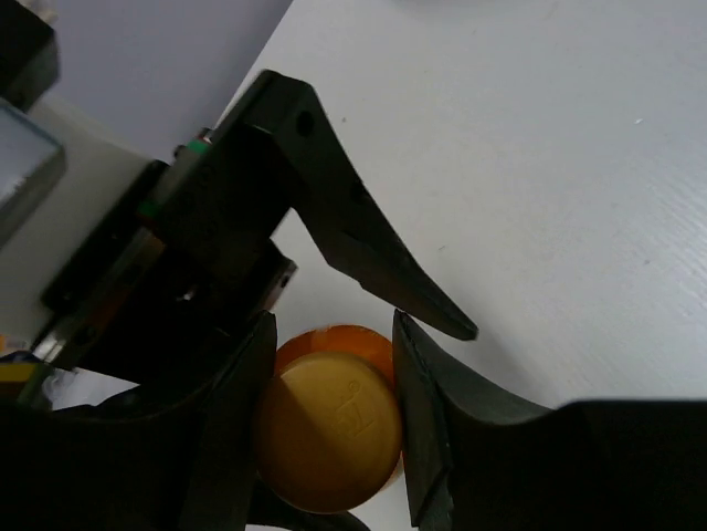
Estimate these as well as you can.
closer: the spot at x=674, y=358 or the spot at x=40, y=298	The spot at x=40, y=298
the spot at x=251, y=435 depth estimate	10.9 cm
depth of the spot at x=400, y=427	10.8 cm
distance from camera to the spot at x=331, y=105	47.7 cm
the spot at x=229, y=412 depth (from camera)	9.3 cm
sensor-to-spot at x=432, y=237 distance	35.2 cm
